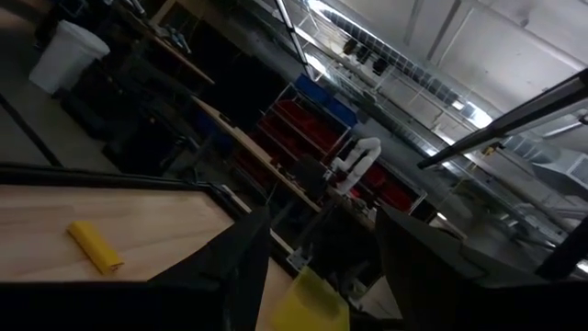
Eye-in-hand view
For the arm to point straight at the yellow block @ (x=103, y=254), its up/down shift in the gripper's own frame is 16.0 centimeters down.
Measured against the claw, the yellow block @ (x=103, y=254) lies left.
The approach depth from the fingertips to the yellow block @ (x=103, y=254) is about 19.6 centimeters.
